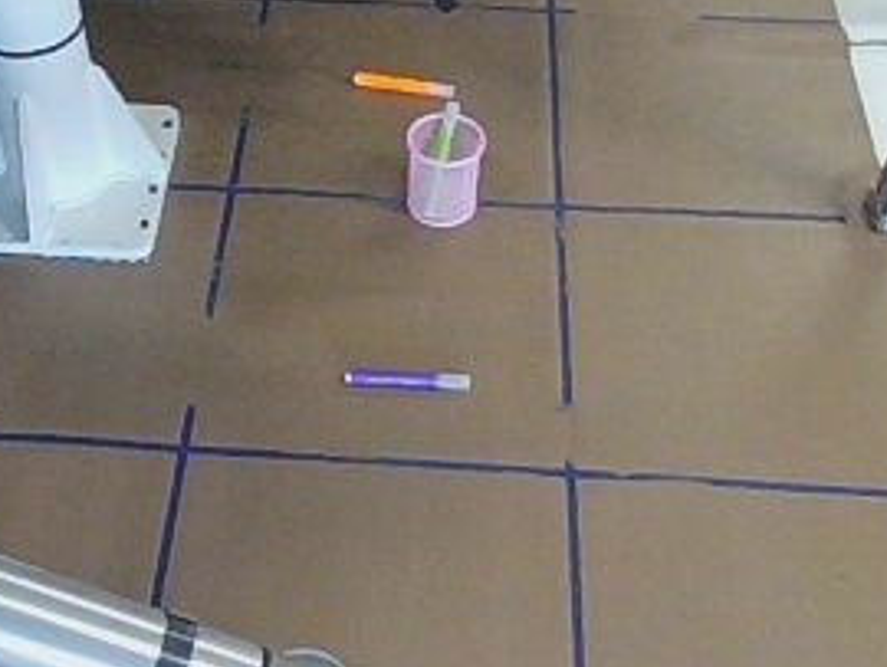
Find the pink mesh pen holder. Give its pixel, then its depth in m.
(441, 172), 1.411 m
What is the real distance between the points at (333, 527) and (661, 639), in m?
0.33
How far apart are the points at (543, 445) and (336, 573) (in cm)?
26.6
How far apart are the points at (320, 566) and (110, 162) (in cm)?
59.0
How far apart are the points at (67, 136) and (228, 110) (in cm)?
28.1
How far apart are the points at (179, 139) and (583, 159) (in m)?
0.51
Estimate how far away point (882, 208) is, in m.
1.43
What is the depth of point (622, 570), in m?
1.18
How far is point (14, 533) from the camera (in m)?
1.20
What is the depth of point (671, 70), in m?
1.62
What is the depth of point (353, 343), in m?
1.35
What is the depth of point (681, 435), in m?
1.27
